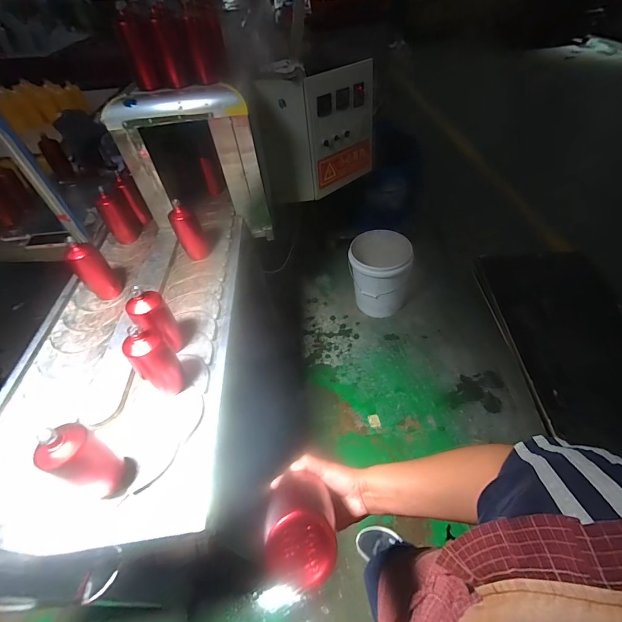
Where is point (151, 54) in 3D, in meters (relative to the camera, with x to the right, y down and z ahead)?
(-0.455, -0.744, 0.988)

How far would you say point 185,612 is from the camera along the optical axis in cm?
114.0

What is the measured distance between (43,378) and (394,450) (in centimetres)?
118.0

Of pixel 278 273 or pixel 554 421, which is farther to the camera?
pixel 278 273

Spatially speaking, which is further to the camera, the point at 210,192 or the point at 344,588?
the point at 210,192

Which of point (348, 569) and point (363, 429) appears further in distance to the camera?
point (363, 429)

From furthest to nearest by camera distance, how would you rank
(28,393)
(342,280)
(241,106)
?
1. (342,280)
2. (241,106)
3. (28,393)

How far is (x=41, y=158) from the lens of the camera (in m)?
1.665

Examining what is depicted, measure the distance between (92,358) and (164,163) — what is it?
808 millimetres

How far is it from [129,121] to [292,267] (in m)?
0.935

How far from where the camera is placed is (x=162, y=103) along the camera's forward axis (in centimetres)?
101.6

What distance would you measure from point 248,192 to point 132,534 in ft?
3.473

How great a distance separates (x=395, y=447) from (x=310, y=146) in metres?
1.276

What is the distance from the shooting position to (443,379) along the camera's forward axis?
5.038ft

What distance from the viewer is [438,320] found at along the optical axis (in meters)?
1.755

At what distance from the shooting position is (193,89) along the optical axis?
3.406ft

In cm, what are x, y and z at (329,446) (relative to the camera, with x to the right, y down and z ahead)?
(8.0, 50.8, 133.8)

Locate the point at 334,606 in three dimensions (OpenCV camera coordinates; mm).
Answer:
(81, 889, 1099)

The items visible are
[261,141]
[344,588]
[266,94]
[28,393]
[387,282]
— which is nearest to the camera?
[28,393]

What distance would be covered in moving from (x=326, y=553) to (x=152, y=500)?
0.817 m

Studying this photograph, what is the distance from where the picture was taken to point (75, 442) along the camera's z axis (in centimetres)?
65.3

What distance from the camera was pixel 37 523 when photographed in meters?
0.821

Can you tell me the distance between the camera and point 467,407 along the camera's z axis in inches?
57.30
